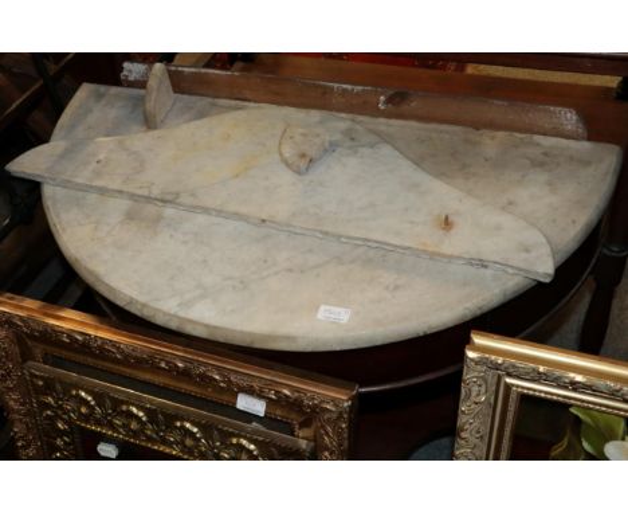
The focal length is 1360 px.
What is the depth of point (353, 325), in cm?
208.0
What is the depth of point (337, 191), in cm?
225.9
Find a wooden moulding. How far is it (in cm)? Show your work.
Position in the image: (371, 102)
Endpoints: (125, 74), (584, 126)
Apparent size = sqrt((584 - 125)^2 + (126 - 74)^2) = 462 px
Real size ≈ 82.9 cm
Depth = focal length * real size / apparent size = 1360 * 82.9 / 462 = 244.0 cm
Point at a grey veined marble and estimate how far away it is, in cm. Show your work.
Position in the image: (317, 270)
Endpoints: (63, 250), (599, 218)
Apparent size = sqrt((599 - 63)^2 + (250 - 218)^2) = 537 px
Real size ≈ 87.1 cm
Depth = focal length * real size / apparent size = 1360 * 87.1 / 537 = 220.6 cm
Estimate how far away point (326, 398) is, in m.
1.955
